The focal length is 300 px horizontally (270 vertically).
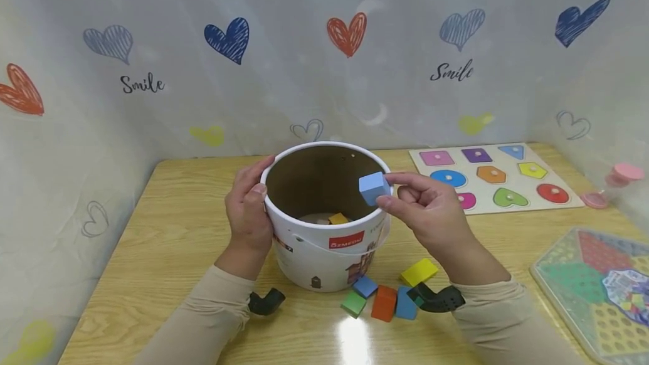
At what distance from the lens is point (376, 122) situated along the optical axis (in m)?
0.691

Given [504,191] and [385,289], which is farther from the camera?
[504,191]

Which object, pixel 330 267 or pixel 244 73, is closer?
pixel 330 267

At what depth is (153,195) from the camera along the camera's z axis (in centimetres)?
64.5

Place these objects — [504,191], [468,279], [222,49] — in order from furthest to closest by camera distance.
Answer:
[504,191] → [222,49] → [468,279]

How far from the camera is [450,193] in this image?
36.1 cm

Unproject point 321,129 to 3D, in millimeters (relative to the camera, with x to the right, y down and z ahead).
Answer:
(-8, -138, 701)

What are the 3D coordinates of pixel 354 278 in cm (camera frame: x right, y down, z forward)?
(4.6, 16.9, 47.8)

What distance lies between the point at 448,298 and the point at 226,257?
0.284 meters

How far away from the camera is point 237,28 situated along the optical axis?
492 millimetres

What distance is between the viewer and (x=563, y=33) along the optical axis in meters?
0.549

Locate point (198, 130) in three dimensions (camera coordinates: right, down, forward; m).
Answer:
(-0.291, -0.132, 0.667)

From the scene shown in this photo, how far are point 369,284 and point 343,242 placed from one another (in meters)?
0.168

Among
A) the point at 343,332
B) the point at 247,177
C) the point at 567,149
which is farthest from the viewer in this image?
the point at 567,149

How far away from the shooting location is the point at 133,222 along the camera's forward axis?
0.596m

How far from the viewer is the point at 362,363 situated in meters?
0.426

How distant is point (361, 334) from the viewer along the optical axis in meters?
0.454

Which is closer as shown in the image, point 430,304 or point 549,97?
point 430,304

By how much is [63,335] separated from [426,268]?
1.921 ft

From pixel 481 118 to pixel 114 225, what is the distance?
2.733ft

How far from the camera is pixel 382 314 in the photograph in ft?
1.536

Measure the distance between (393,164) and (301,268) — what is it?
1.309 feet

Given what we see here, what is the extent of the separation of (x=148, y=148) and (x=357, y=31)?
52.9cm
